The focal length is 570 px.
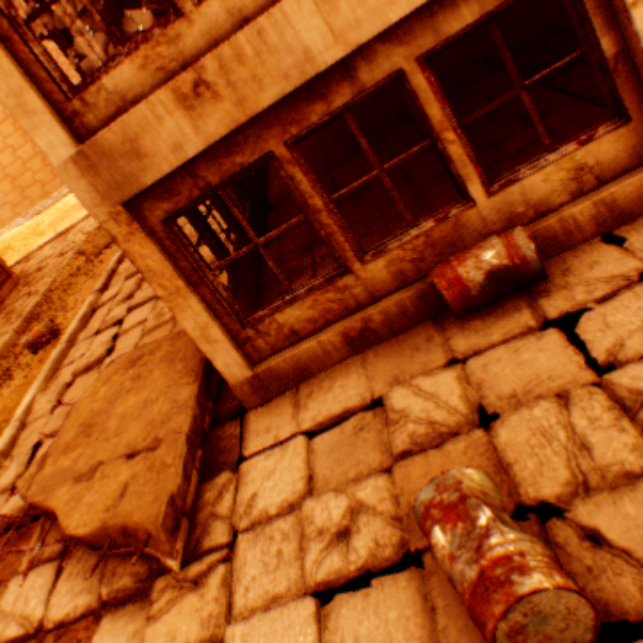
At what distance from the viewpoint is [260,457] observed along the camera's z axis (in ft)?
19.4

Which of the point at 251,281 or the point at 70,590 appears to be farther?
the point at 251,281

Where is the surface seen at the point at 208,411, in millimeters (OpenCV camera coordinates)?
(-1363, 1024, 6737)

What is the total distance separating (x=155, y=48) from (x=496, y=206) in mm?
3605

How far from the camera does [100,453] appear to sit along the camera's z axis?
21.8 feet

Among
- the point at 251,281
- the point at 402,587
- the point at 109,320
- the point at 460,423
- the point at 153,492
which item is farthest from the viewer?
the point at 109,320

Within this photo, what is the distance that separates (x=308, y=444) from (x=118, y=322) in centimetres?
743

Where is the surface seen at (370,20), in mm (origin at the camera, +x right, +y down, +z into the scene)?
(407, -2580, 4683)

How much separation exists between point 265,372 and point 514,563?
3760 mm

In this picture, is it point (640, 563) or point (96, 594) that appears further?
point (96, 594)

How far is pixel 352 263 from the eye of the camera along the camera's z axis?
19.8 feet

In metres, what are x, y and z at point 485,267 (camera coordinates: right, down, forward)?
(1.46, -0.53, 5.47)

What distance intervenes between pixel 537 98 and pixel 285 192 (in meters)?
4.79

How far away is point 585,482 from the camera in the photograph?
408 centimetres

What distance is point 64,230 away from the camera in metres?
32.0

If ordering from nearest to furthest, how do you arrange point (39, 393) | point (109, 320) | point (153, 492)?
1. point (153, 492)
2. point (39, 393)
3. point (109, 320)

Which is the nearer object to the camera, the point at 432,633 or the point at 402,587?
the point at 432,633

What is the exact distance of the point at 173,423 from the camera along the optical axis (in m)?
6.36

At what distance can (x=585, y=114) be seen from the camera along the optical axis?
7.02 metres

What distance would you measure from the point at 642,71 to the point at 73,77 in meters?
49.9

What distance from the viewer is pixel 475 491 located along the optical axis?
3690mm

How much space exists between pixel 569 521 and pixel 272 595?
86.8 inches

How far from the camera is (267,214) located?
34.9ft
